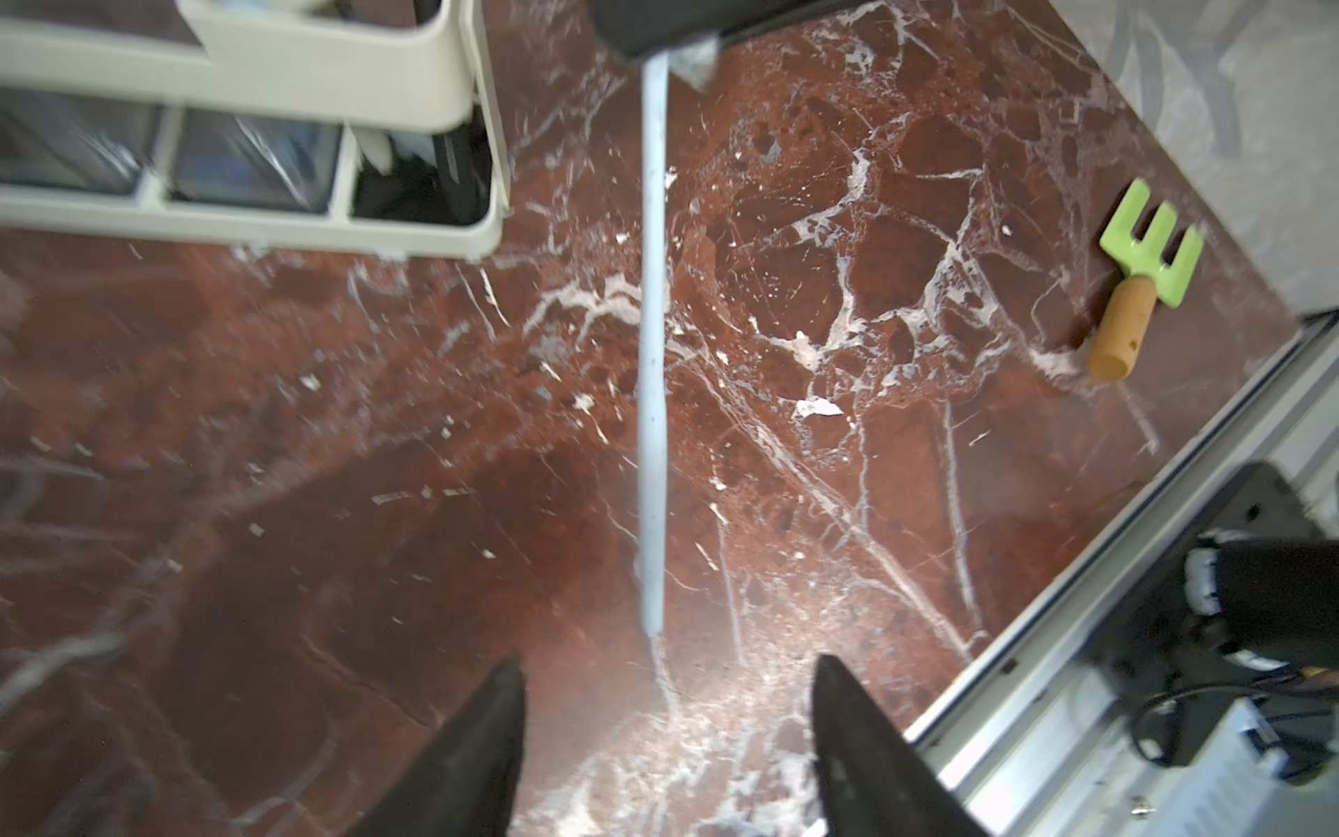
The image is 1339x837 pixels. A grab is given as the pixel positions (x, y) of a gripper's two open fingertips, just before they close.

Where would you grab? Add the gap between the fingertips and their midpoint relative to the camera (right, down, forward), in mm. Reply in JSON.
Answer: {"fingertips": [[577, 160], [711, 269]], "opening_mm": 49, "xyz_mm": [-6, -55, 137]}

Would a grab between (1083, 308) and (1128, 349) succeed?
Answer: Yes

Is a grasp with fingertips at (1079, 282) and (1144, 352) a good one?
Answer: Yes

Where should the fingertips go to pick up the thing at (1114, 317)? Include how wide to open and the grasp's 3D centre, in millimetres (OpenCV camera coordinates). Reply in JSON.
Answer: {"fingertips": [[1072, 297], [1138, 362]], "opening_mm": 60, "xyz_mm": [298, -55, 318]}

